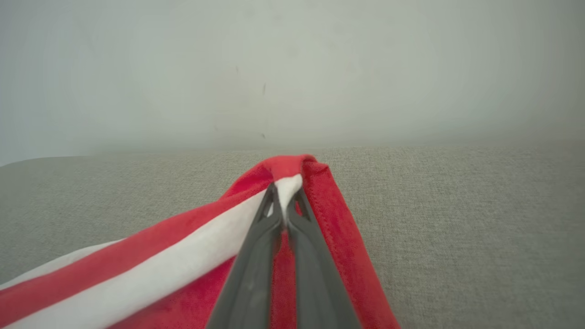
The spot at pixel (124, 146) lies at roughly 49.4 cm from the camera.
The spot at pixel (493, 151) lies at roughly 16.9 cm from the camera.
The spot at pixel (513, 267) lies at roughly 10.8 cm from the camera.
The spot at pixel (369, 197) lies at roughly 16.0 cm from the camera.
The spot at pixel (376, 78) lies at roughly 29.3 cm from the camera.
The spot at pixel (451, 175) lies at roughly 16.0 cm from the camera.
